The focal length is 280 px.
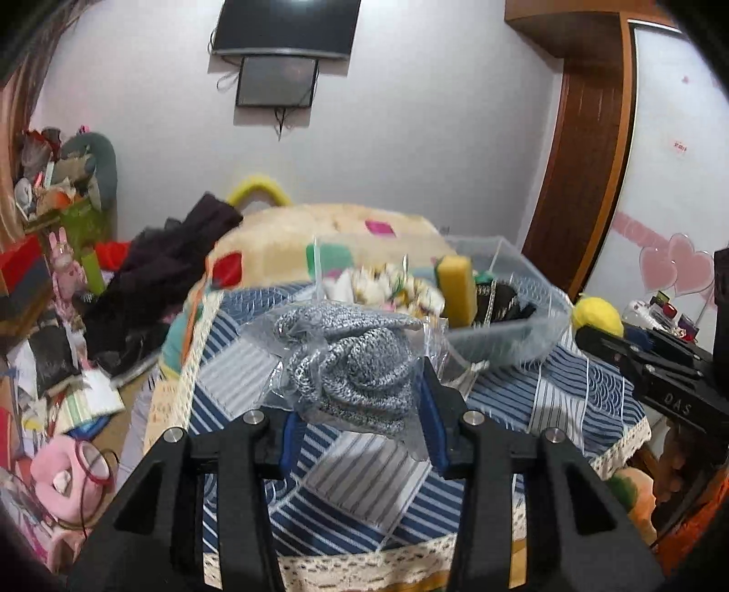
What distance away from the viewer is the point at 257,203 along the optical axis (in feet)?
4.718

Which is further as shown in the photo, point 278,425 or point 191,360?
point 191,360

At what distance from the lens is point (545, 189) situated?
6.091 feet

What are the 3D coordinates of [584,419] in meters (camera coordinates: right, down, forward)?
(0.240, 0.137, 0.212)

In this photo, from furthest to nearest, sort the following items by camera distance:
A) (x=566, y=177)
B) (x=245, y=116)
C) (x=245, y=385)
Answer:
(x=566, y=177)
(x=245, y=116)
(x=245, y=385)

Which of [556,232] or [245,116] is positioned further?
[556,232]

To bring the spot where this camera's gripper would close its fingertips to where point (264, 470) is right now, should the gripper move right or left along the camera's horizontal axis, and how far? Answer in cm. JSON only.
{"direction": "left", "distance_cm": 2.8}

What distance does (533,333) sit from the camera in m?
0.234

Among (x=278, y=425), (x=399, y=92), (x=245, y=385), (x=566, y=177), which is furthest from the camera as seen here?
(x=566, y=177)

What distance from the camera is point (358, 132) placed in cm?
140.3

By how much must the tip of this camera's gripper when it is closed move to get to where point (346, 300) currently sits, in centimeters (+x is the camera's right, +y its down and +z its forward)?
(-1.5, -2.9, 11.0)

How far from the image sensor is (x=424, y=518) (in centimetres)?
14.6

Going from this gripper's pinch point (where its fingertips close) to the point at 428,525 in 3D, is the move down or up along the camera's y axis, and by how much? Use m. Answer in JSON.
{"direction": "down", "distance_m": 0.126}

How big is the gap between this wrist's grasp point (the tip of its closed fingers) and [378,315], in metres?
0.038

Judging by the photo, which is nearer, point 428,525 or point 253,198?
point 428,525

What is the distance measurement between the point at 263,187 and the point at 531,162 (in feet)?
6.731

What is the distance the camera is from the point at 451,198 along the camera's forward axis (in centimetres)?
183.2

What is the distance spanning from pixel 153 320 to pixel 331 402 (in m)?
0.681

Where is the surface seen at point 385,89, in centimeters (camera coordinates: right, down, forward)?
(11.7, -116.7, 128.8)

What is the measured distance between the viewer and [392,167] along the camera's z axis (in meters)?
1.586

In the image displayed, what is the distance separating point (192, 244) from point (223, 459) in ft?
2.502

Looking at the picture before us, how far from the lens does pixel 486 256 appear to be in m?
0.364

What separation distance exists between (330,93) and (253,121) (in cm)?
43.9

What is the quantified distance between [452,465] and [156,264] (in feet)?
2.508

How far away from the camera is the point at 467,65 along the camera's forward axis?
1282mm

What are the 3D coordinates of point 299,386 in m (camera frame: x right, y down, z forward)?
(-0.020, 0.028, 0.081)

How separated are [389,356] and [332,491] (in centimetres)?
14.2
